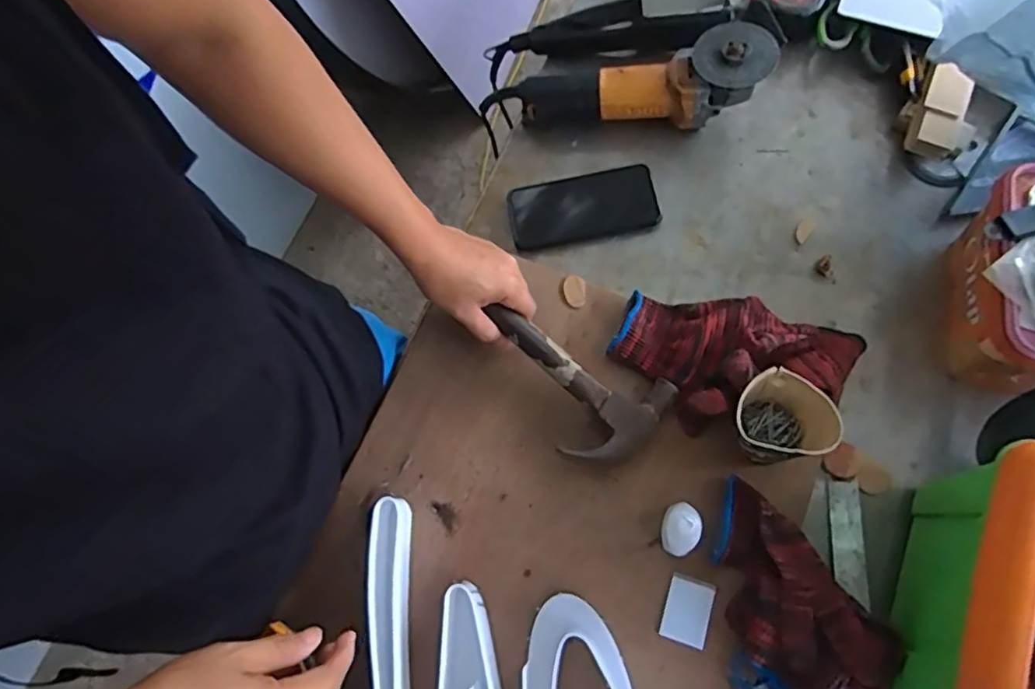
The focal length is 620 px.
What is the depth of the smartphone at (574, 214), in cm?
72.0
